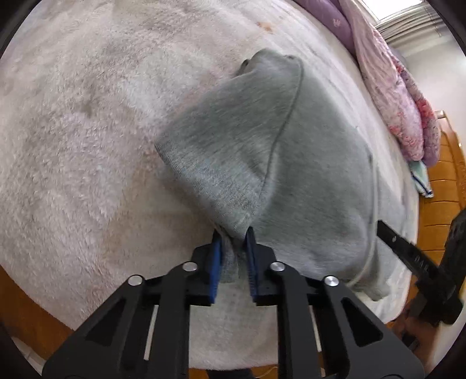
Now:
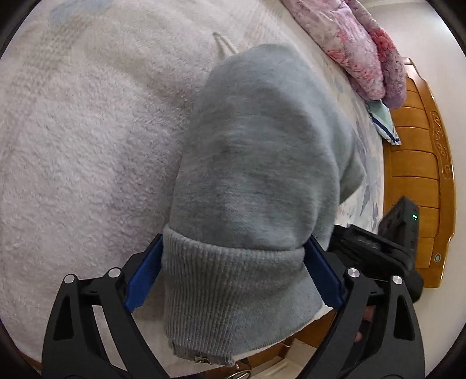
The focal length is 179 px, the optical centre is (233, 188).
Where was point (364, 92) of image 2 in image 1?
[409, 155]
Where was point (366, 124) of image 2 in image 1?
[408, 181]
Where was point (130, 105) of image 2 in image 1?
hidden
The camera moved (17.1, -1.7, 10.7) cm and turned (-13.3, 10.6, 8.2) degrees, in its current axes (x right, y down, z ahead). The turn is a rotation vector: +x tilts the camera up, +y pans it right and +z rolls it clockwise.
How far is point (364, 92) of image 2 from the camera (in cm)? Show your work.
In image 1: (409, 155)
Lens distortion: too large to triangulate
Depth ≈ 48.7 cm
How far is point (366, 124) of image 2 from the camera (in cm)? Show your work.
In image 1: (408, 181)
Lens distortion: too large to triangulate
Depth ≈ 59.3 cm
